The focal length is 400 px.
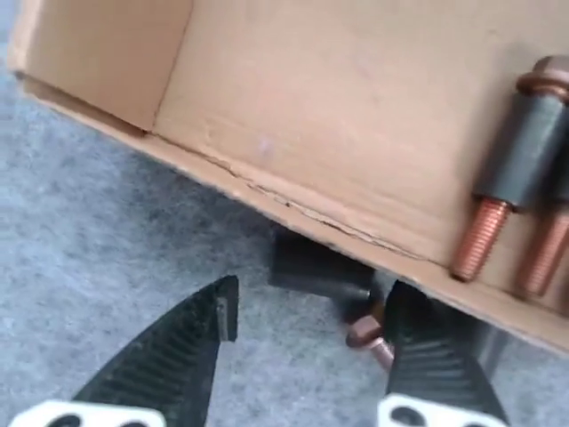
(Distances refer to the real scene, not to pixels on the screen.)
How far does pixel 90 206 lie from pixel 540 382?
0.179m

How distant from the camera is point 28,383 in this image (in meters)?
0.163

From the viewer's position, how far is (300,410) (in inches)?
6.01

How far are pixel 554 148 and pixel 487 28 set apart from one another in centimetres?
4.6

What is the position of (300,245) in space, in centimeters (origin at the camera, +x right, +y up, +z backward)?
(0.4, -1.1, -14.0)

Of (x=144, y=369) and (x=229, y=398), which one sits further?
(x=229, y=398)

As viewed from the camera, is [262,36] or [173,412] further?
[262,36]

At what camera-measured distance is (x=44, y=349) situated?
0.161 m

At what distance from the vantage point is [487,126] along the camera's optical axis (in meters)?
0.138

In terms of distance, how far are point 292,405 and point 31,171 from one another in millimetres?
136

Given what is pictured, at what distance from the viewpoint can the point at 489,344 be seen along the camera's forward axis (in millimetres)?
134

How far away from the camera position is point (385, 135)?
0.463ft

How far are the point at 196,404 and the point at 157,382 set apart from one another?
0.013 meters

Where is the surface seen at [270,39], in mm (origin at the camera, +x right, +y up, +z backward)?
(-7, 62, -144)

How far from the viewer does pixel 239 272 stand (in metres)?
0.153

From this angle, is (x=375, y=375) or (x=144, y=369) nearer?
(x=144, y=369)

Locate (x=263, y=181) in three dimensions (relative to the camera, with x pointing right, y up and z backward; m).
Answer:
(-0.010, 0.012, -0.145)

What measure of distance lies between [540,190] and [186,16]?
135 mm

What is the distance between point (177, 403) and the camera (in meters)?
0.078

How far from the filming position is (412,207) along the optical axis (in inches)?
5.55

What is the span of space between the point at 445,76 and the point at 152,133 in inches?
4.16
